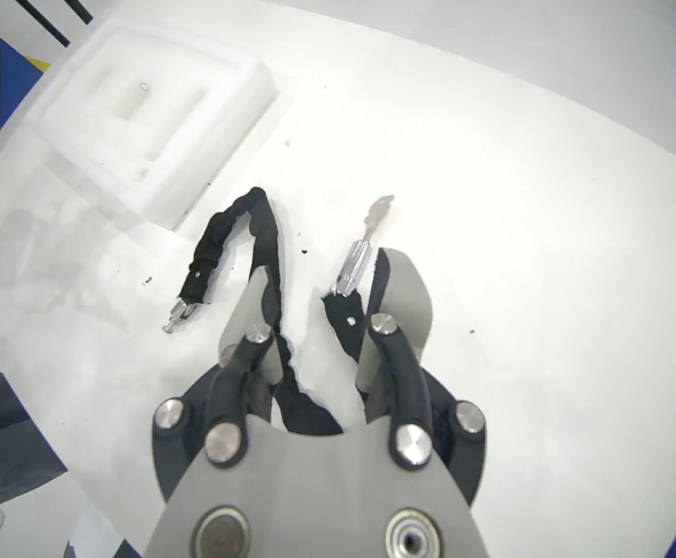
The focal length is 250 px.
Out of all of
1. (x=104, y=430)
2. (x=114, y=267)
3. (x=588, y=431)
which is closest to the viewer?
(x=588, y=431)

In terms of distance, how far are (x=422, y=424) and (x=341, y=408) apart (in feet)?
0.54

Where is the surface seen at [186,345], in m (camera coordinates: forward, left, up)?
(0.236, 0.139, -0.074)

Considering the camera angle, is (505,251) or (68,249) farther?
(68,249)

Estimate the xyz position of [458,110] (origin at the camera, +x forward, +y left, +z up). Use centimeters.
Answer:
(24.8, -12.8, 15.9)

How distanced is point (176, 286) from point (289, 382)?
150mm

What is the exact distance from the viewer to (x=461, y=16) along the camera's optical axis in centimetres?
27.4

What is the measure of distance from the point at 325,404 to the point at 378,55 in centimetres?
36.6

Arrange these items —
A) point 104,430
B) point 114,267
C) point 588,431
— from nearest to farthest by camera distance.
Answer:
1. point 588,431
2. point 104,430
3. point 114,267

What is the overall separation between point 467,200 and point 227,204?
0.24 m

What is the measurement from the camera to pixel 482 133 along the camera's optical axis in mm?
239

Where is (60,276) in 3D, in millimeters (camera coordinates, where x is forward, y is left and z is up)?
(277, 320, -11)

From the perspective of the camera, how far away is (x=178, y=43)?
281mm

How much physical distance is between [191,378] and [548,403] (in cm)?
30.1

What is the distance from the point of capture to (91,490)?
0.22m

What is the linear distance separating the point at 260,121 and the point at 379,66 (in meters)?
0.15

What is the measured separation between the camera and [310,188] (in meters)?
0.25

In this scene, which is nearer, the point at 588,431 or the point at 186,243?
the point at 588,431

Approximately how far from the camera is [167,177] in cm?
23.6

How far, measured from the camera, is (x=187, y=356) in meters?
0.23

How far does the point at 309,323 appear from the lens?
22.4cm

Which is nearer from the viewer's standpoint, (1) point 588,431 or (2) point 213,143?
(1) point 588,431

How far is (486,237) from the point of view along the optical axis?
218 millimetres
